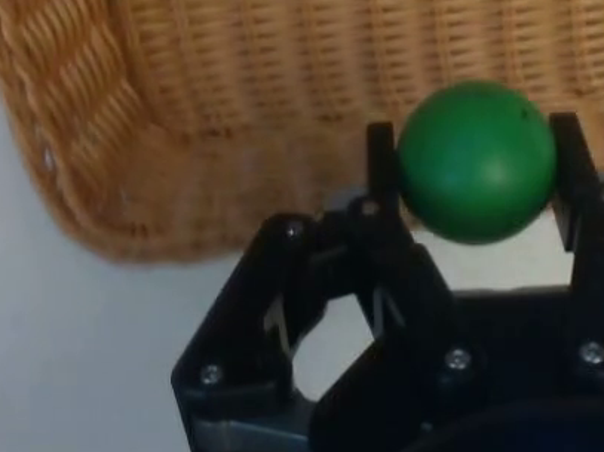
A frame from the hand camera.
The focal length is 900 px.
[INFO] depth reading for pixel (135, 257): 35 cm
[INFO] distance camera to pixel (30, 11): 33 cm
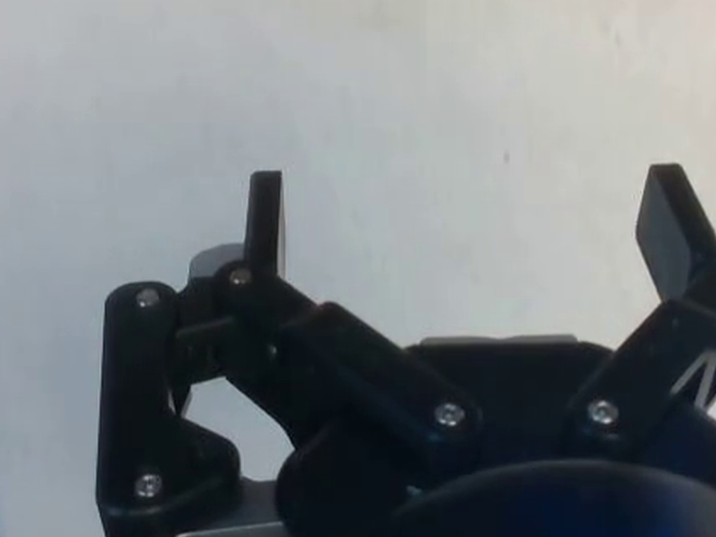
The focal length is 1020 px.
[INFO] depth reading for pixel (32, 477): 60 cm
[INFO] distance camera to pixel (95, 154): 49 cm
